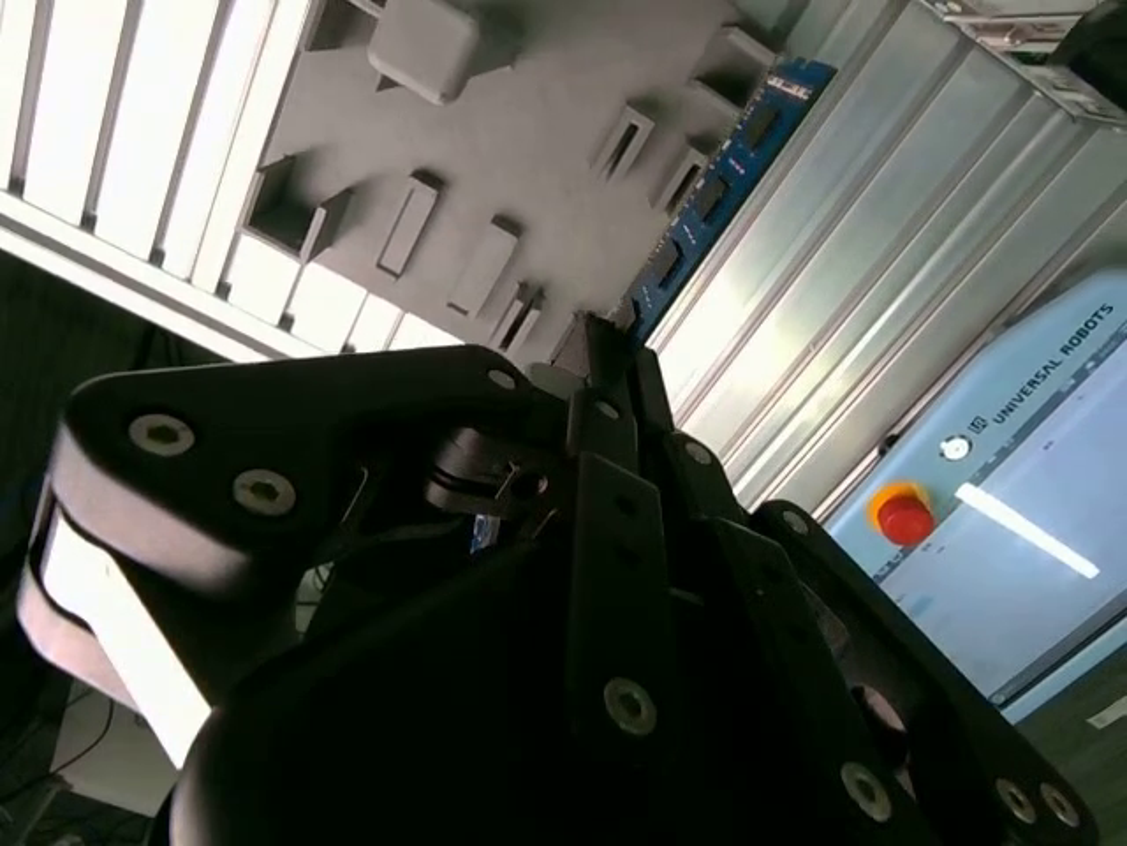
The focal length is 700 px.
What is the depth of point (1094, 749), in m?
1.863
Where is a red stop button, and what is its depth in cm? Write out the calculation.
Location: (906, 520)
Opposite edges: (893, 497), (917, 544)
Size in the image = sqrt((917 - 893)^2 + (544 - 497)^2) = 53 px
Actual size: about 3.1 cm
Depth = focal length * actual size / size in the image = 700 * 3.1 / 53 = 40.9 cm
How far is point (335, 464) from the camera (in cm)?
8.3
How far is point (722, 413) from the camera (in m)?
0.432
